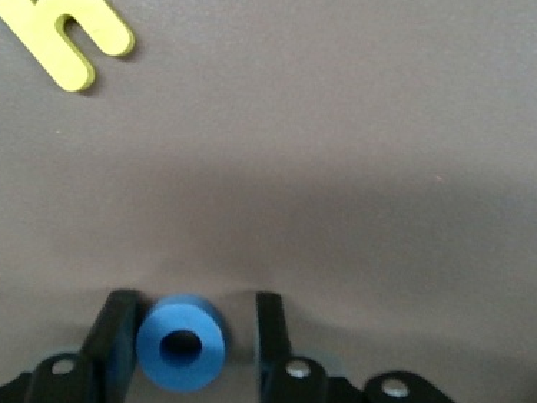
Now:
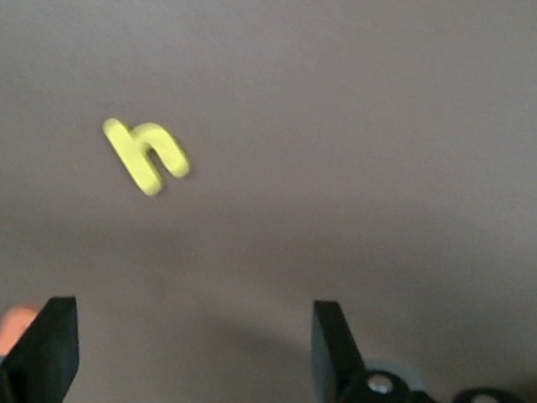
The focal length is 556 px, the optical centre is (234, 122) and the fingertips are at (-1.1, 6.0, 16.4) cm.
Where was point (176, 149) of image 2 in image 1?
[111, 16]
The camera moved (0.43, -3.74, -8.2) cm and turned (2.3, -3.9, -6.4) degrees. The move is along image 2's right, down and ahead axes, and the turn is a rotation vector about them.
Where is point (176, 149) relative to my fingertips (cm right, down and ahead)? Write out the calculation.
In image 1: (111, 16)
Lens distortion: small
Without the rotation = (111, 16) rotated by (-2.3, 3.9, 6.4) degrees = (162, 29)
Parallax in y = 29 − 149 = -120 px
Pixels from centre = 29 − 122 = -93 px
Depth = (focal length × move down − pixels from centre × move ahead) ÷ parallax = (556 × (-3.74) − (-93) × (-8.2)) ÷ (-120) = (-2079.44 − 762.6) ÷ (-120) = -2842.04 ÷ (-120) = 23.7 cm
Right of the camera = (x − centre x) × depth ÷ focal length = (176 − 234) × 23.7 ÷ 556 = -2.5 cm
Down from the camera = (y − centre y) × depth ÷ focal length = (149 − 122) × 23.7 ÷ 556 = 1.2 cm
From the fingertips = (right, down, depth) − fingertips = (-2.5, 1.2, 23.7) − (-1.1, 6.0, 16.4) = (-1.4, -4.8, 7.3) cm
If I closed now, would that point be between the fingertips? no
